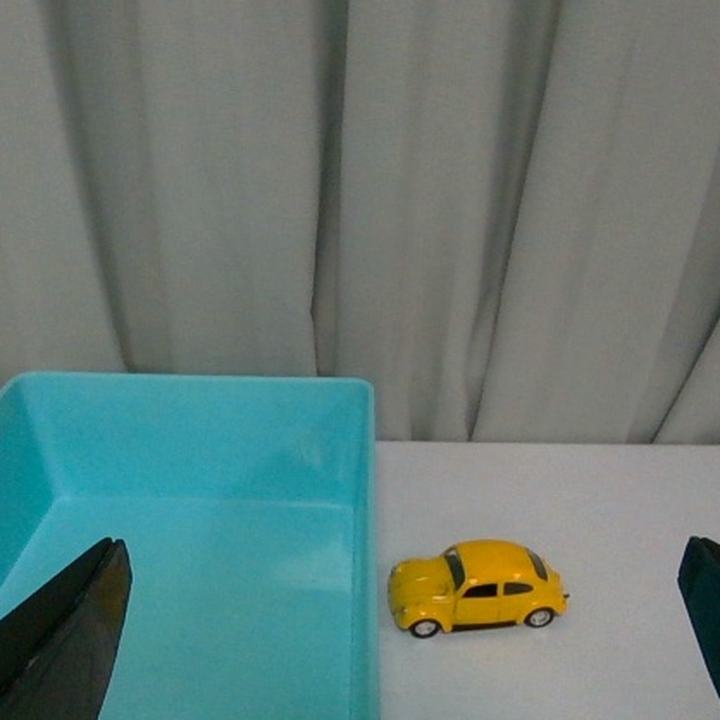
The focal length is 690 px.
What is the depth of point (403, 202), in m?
0.447
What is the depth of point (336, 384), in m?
0.451
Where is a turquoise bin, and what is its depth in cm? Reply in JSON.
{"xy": [212, 677], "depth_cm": 37.6}
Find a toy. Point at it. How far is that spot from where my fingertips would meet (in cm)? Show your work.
Where the fingertips would meet: pixel (392, 544), depth ~ 10.2 cm
Toy: pixel (488, 583), depth ~ 38.7 cm
Forward = object depth - fingertip depth = 38.7 - 10.2 = 28.5 cm
Right of the fingertips ~ 7.9 cm
Down from the fingertips ~ 8.2 cm
Distance = sqrt(forward**2 + right**2 + down**2) = sqrt(28.5**2 + 7.9**2 + 8.2**2) = 30.7 cm
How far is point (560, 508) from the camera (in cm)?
50.4
